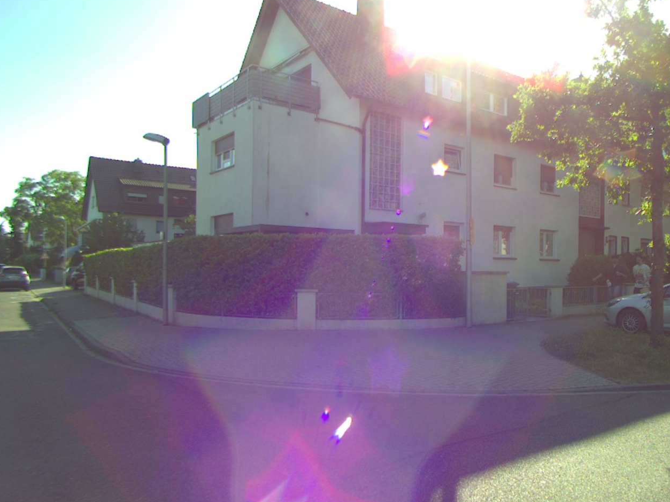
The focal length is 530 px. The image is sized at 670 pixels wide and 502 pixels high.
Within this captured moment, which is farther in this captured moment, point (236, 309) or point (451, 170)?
point (451, 170)

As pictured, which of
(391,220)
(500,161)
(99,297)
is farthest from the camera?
(99,297)

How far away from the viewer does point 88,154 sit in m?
56.1

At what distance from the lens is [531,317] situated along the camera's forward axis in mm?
14008

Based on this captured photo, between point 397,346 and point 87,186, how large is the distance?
56739 mm

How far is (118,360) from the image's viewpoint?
30.0ft

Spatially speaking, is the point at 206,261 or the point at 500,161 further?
the point at 500,161

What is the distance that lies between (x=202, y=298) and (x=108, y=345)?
3149 mm

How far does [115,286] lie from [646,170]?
61.2 feet

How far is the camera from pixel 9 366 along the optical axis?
8.53 metres

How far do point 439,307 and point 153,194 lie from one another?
47.4 metres

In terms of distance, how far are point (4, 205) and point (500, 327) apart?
7319 cm

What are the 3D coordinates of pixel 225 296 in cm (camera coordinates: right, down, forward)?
(-254, 102, 1260)

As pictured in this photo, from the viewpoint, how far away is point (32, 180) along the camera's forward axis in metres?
69.1

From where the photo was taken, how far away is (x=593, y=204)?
2531 cm

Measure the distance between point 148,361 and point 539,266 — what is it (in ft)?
58.7

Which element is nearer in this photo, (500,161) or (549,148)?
(549,148)

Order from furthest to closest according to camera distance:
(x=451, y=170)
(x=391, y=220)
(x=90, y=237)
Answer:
(x=90, y=237), (x=451, y=170), (x=391, y=220)

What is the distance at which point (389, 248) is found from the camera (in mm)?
11899

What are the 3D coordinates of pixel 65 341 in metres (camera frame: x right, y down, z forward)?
(-5.52, 1.81, 11.36)

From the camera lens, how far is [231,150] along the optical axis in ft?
63.9

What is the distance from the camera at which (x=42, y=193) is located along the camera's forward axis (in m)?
68.1

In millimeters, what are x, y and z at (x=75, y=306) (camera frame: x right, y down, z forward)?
(-9210, 1915, 19685)
